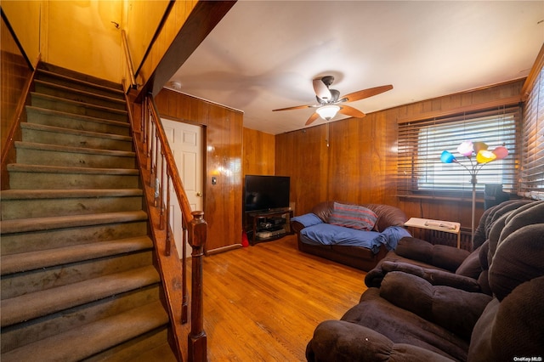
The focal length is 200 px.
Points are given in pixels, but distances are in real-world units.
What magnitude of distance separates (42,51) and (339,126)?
4736 millimetres

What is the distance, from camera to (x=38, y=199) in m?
1.42

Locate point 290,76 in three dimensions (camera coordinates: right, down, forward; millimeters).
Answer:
(222, -1275, 2400)

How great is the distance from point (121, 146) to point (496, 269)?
2.95m

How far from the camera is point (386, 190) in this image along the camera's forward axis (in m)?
3.46

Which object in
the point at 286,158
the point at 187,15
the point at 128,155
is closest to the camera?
the point at 187,15

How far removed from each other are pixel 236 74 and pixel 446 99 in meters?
3.01

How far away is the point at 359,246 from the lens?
2750mm

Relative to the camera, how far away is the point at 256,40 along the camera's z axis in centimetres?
182

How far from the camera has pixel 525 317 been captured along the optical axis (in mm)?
501

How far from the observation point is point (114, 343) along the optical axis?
1.09 m

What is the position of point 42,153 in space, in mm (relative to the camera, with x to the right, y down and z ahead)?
(-1939, -233, 1667)

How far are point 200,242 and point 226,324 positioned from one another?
1.15 meters

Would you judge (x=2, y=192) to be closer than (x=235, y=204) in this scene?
Yes

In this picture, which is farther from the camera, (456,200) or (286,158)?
(286,158)

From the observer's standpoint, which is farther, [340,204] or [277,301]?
[340,204]

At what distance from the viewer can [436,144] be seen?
2.96 m

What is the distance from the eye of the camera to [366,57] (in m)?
2.04

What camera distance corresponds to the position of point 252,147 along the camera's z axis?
4.77 meters

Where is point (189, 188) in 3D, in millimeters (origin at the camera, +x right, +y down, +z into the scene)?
(-1325, 116, 3160)

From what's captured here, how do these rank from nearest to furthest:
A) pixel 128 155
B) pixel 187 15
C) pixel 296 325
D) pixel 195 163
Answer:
pixel 187 15, pixel 296 325, pixel 128 155, pixel 195 163

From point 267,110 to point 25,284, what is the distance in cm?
339

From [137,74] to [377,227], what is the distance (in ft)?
13.0
